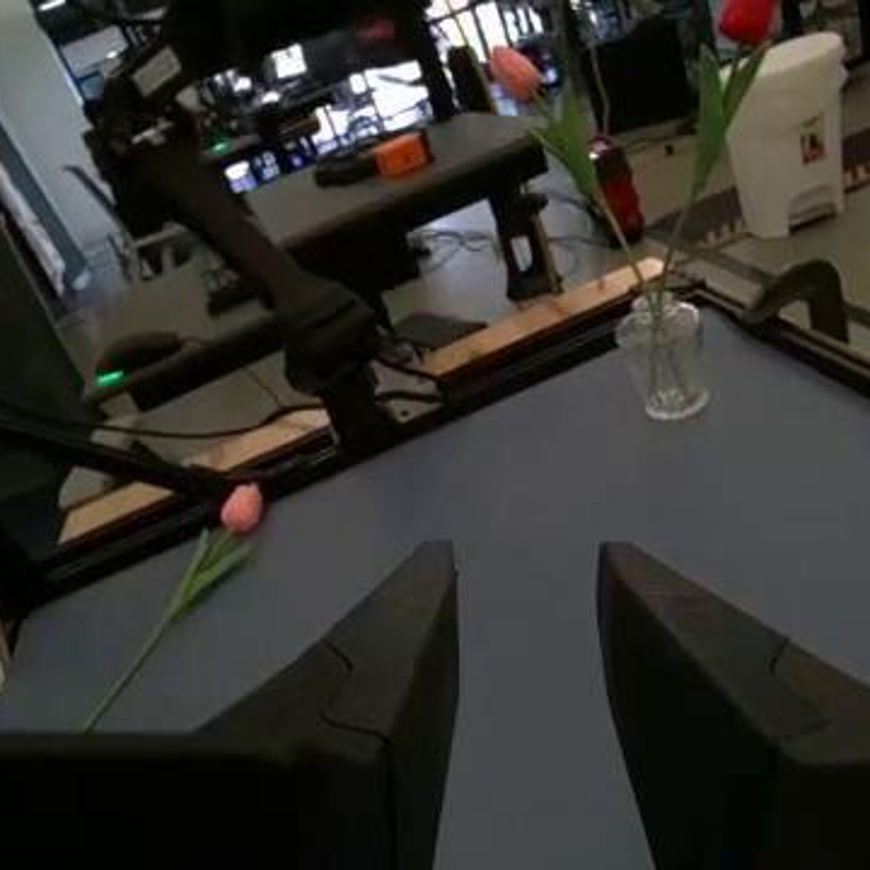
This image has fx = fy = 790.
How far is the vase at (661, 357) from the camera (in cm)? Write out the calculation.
Physical span ≈ 9.8 cm
Edge pixels: (656, 301), (667, 419)
Span in the image = √((667 − 656)² + (419 − 301)²) = 119 px
Depth = focal length × physical span / span in the image = 790 × 9.8 / 119 = 65.1 cm
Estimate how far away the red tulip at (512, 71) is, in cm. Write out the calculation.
Physical span ≈ 5.0 cm
Edge pixels: (492, 51), (535, 94)
Span in the image = √((535 − 492)² + (94 − 51)²) = 61 px
Depth = focal length × physical span / span in the image = 790 × 5.0 / 61 = 64.8 cm
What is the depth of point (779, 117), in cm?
269.5
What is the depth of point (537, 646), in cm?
49.4
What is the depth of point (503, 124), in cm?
120.8
